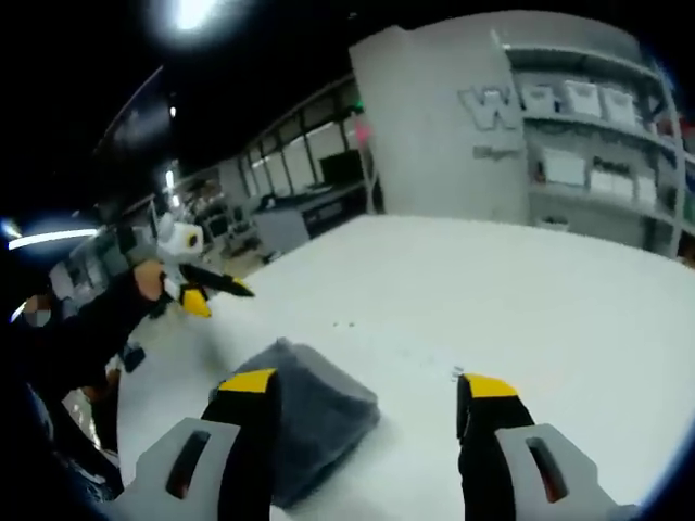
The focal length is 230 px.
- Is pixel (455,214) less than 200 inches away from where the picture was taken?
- yes
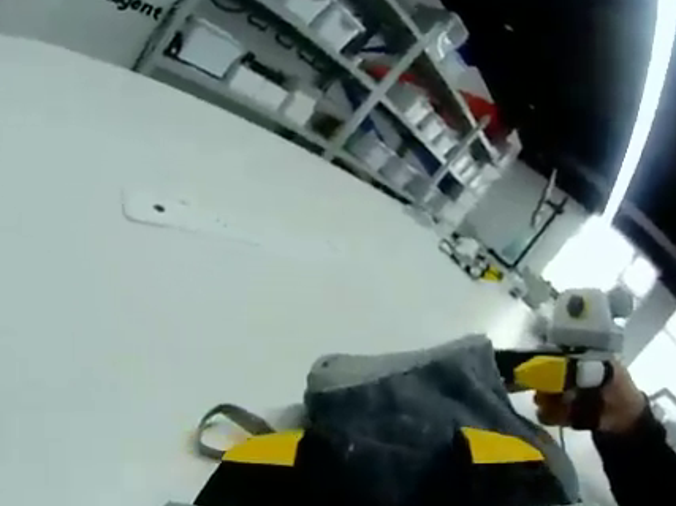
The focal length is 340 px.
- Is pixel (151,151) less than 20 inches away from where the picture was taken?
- yes
